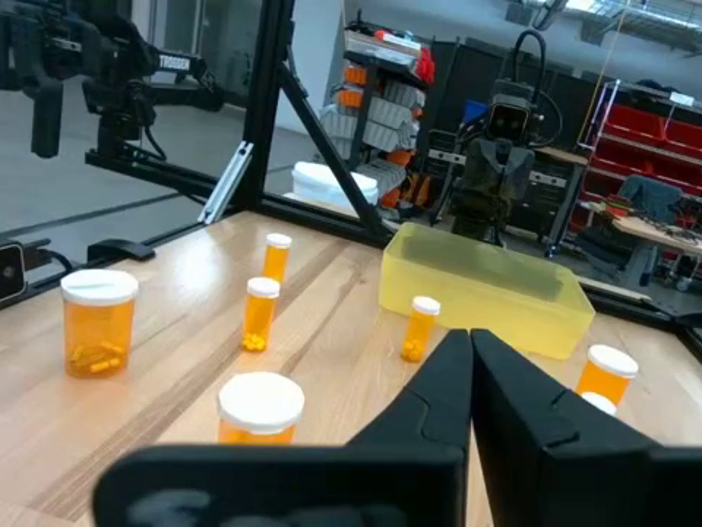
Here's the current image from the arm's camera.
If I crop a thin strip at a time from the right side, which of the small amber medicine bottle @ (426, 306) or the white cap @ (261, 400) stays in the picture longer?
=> the white cap
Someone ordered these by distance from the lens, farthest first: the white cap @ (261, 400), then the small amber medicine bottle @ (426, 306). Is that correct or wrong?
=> wrong
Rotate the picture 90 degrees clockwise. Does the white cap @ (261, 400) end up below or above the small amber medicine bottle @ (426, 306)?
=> above
